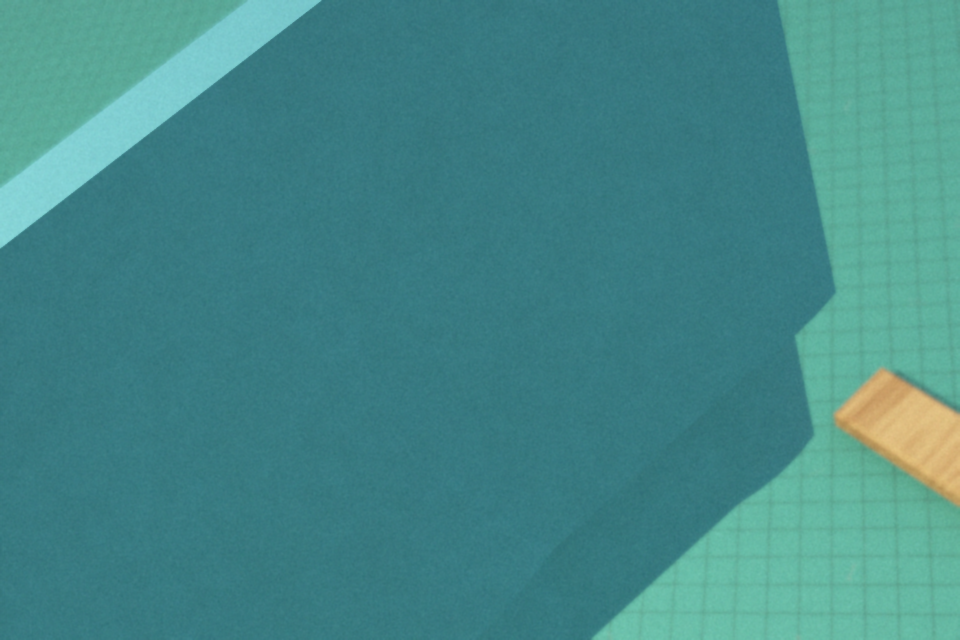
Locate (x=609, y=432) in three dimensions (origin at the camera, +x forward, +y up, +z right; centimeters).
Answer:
(30.2, -2.5, 2.8)

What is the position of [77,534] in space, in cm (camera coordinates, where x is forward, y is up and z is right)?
(22.3, -3.4, -6.5)

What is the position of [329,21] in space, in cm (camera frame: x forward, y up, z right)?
(20.7, 4.5, -2.2)

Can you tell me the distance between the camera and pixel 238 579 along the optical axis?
9.91 inches

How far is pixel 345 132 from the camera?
8.59 inches

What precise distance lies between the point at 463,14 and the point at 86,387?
8.3 centimetres

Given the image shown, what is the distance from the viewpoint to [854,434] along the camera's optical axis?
1.862ft

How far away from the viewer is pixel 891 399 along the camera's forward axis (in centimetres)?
56.4

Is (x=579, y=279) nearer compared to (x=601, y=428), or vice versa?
(x=579, y=279)

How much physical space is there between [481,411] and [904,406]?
1.104ft

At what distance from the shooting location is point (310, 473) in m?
0.248

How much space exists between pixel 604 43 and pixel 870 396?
14.18 inches

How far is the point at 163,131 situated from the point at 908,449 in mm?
418

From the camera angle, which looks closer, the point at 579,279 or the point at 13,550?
the point at 13,550

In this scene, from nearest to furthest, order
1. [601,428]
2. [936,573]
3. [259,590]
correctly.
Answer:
[259,590], [601,428], [936,573]

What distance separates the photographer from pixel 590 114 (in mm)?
251

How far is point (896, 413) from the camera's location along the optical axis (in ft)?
1.835

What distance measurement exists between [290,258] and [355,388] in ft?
0.107

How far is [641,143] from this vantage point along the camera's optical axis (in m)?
0.263

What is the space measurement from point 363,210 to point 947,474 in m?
0.376

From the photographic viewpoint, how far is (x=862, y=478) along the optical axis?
55.9 centimetres

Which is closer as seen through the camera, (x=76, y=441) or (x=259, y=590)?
(x=76, y=441)

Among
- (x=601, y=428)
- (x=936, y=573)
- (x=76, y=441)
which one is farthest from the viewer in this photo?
(x=936, y=573)
